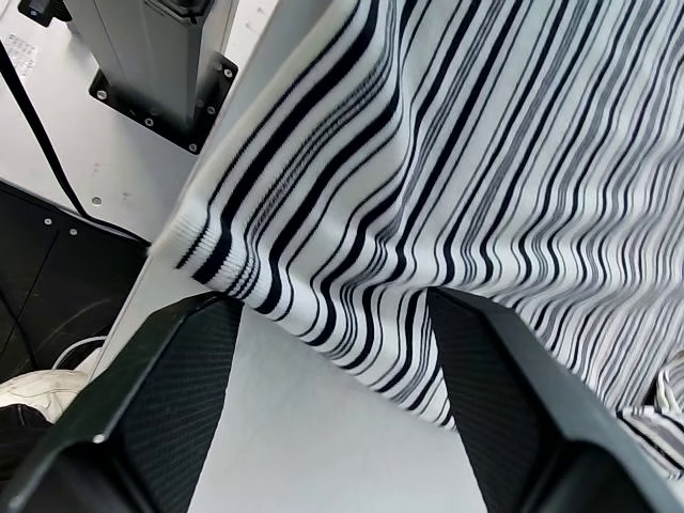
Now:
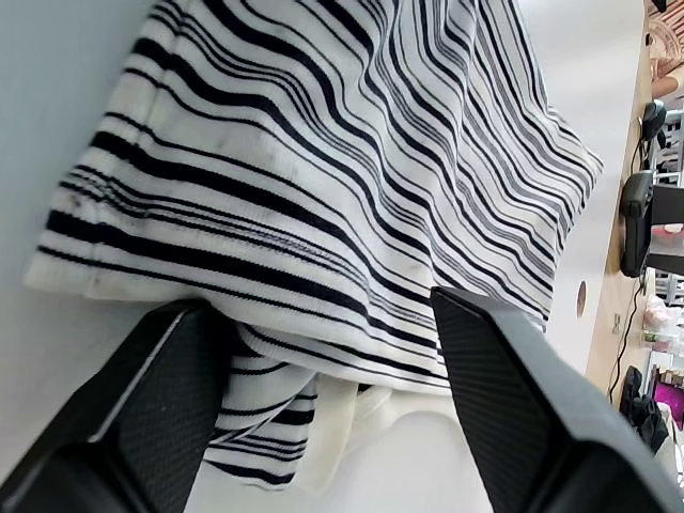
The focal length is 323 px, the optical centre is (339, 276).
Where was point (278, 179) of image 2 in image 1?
moved
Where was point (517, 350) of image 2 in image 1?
on the gripper
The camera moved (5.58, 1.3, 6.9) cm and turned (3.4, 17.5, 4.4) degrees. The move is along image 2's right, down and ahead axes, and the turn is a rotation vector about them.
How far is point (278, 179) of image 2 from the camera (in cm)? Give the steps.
Same point in image 1: it moved, so can't triangulate
Depth ≈ 7.9 cm
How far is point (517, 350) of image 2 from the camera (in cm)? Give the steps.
Same point in image 1: it moves with the camera, so can't triangulate
Depth ≈ 6.1 cm
